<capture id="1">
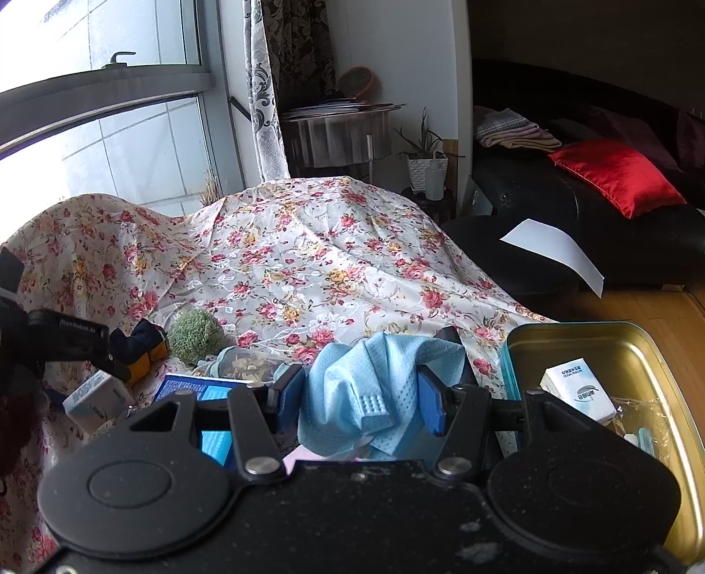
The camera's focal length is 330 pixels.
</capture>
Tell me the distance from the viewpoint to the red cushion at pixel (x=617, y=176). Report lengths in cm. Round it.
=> 73 cm
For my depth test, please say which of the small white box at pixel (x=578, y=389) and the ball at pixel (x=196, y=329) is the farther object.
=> The ball
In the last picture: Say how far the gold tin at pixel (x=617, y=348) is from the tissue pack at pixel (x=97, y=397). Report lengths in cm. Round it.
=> 54 cm
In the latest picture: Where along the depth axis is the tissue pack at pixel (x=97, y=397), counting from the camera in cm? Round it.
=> 21 cm
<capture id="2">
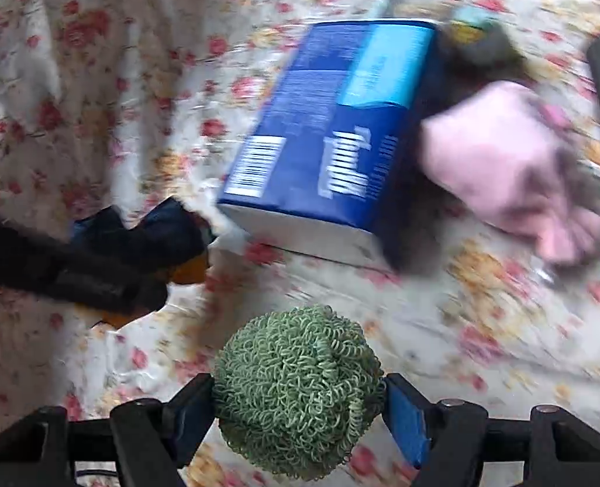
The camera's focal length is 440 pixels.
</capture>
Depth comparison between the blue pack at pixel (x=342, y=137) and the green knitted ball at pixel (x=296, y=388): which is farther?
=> The blue pack
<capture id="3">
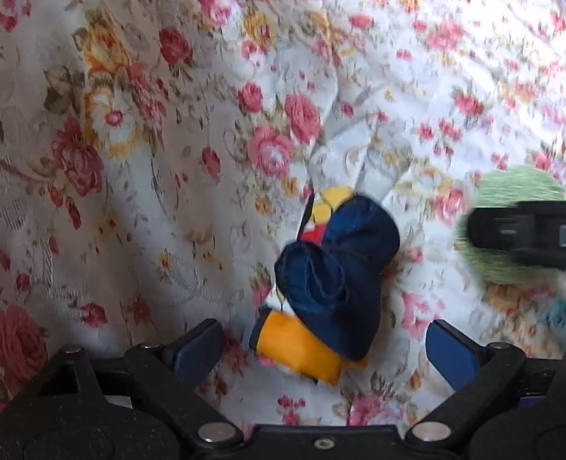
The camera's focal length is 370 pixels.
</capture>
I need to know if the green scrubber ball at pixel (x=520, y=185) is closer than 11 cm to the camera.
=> Nope
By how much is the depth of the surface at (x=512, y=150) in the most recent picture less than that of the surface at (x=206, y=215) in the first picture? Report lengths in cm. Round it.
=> 37 cm
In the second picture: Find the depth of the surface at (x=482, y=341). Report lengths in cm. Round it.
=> 20 cm
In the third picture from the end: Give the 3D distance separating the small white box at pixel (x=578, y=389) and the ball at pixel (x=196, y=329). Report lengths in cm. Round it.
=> 37 cm
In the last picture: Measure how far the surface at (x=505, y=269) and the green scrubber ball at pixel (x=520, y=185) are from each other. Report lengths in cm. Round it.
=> 4 cm
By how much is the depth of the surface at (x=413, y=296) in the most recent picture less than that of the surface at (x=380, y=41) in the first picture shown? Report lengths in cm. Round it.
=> 68 cm
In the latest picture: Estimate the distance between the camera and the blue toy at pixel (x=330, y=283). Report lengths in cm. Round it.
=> 13 cm
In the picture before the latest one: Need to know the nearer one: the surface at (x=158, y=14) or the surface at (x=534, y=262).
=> The surface at (x=534, y=262)
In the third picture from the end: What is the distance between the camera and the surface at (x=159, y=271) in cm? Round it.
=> 40 cm
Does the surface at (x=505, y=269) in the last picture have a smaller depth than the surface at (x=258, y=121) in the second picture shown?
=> Yep
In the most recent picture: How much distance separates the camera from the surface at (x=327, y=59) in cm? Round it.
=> 21 cm
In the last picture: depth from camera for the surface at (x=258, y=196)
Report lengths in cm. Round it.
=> 18 cm
